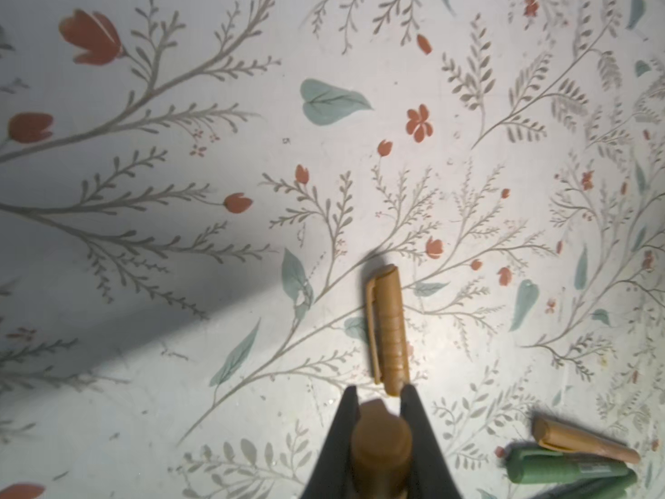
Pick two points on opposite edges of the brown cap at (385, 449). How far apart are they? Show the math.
Real size ≈ 1.3 cm
Opposite edges: (351, 449), (411, 449)
Size in the image = 411 − 351 = 60 px
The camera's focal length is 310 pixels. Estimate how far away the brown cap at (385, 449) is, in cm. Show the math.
Distance from the camera = focal length × real size ÷ size in the image = 310 × 1.3 ÷ 60 = 6.7 cm
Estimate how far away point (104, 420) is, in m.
0.105
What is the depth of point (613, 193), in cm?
22.8
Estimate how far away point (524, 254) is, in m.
0.190
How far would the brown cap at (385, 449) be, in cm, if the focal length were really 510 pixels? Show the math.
Distance from the camera = focal length × real size ÷ size in the image = 510 × 1.3 ÷ 60 = 11.1 cm
